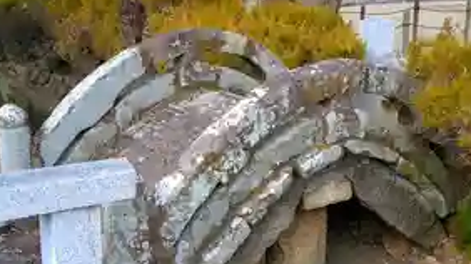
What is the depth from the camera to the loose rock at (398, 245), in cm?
560.9
